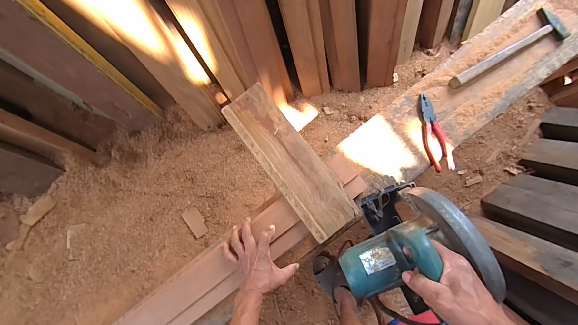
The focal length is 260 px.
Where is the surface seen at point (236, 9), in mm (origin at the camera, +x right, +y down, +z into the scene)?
(-121, -351, 592)

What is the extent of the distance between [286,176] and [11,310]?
2.757 feet

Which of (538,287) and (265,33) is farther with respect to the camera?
(538,287)

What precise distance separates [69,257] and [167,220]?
28.8 cm

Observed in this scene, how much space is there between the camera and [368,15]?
2.568 feet

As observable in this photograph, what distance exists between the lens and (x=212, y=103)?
2.869ft

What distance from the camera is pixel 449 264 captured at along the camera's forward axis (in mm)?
349

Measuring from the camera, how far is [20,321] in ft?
2.283

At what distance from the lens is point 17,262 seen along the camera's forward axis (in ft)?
2.446

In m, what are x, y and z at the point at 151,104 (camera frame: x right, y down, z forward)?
(-0.475, -0.200, 0.894)

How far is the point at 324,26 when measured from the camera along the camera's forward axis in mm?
782

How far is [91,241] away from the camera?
0.798 m

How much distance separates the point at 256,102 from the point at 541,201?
1.032m

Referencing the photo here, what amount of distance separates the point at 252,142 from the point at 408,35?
29.51 inches

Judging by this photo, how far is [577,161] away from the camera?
0.885 metres

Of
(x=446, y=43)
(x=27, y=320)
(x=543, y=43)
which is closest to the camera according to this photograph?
(x=543, y=43)

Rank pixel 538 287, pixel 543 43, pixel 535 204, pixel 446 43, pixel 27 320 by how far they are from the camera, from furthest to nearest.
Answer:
pixel 446 43, pixel 535 204, pixel 538 287, pixel 27 320, pixel 543 43

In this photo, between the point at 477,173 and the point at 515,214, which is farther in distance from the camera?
the point at 477,173

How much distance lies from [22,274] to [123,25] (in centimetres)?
75.3

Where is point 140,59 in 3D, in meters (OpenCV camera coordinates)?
(-0.392, -0.272, 0.684)

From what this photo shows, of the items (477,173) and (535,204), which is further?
(477,173)

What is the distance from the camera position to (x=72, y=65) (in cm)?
68.5

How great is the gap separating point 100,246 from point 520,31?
1281 millimetres
